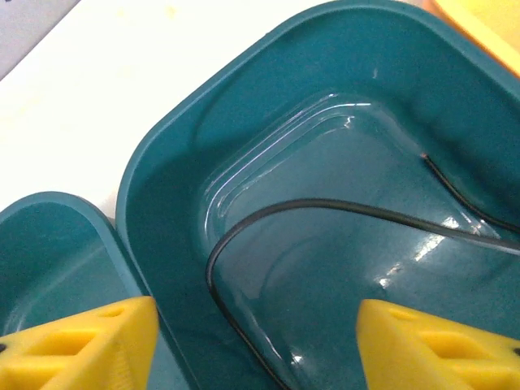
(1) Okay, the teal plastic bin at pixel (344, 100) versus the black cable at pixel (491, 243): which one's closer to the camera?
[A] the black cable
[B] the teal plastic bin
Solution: A
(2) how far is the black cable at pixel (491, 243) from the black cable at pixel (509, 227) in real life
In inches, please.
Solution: 0.5 inches
